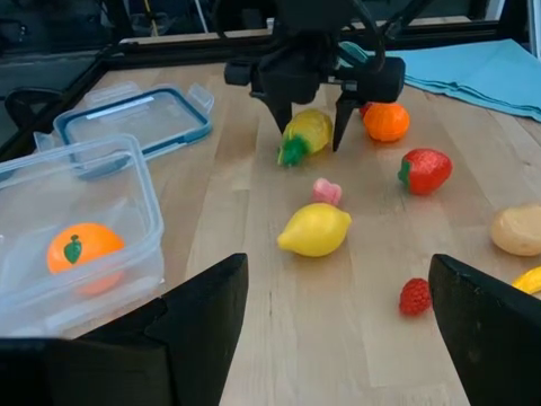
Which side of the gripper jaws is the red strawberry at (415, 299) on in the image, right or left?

Right.

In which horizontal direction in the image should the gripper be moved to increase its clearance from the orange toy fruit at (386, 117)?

Left.

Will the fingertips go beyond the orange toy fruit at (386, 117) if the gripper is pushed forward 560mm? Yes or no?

Yes.

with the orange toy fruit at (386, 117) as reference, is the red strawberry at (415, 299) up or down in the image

Down.

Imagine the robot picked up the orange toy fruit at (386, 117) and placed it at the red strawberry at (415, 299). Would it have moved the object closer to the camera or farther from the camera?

Closer.

